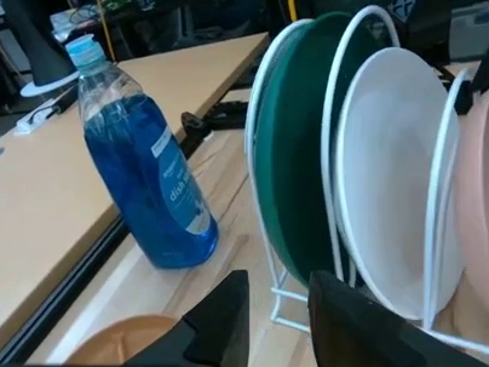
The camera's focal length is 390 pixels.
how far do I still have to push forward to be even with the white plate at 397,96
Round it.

~24 cm

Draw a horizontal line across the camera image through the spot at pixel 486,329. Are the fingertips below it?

no

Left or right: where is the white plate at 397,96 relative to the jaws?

right

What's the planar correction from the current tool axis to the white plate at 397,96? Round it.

right by 12 cm; up by 4 cm

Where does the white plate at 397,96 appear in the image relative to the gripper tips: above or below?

above

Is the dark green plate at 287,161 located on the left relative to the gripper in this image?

no

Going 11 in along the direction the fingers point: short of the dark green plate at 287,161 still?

no

